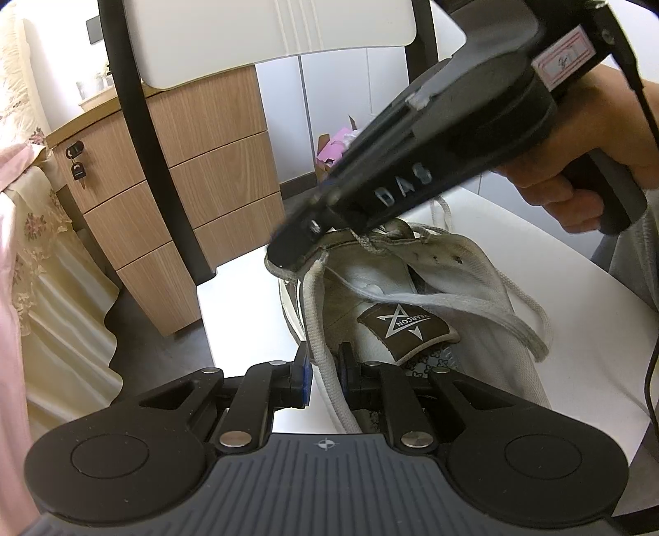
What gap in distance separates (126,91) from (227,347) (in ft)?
0.740

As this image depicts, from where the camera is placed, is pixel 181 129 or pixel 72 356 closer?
pixel 72 356

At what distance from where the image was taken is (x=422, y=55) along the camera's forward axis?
0.929 ft

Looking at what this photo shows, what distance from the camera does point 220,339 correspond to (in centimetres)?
23.8

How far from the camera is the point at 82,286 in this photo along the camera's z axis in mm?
535

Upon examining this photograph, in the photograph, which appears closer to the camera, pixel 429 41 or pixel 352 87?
pixel 429 41

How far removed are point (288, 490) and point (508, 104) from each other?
0.332 ft

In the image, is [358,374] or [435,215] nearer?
[358,374]

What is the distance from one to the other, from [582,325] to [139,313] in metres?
1.015

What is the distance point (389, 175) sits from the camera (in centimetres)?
8.8

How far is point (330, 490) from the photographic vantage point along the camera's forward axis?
0.151 ft

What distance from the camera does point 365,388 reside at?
0.302 ft

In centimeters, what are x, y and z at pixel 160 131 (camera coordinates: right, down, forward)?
(-29.1, -25.5, 44.7)

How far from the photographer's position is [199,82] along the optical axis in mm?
434

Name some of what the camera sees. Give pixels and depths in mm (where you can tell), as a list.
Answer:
- cable [647, 384]
- white chair seat [239, 313]: 258 mm
- worn white shoe [453, 264]

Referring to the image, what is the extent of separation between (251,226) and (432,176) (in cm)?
62.9

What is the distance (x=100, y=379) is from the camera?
0.425 metres

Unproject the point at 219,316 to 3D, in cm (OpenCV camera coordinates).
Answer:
(-9.3, 3.5, 25.9)
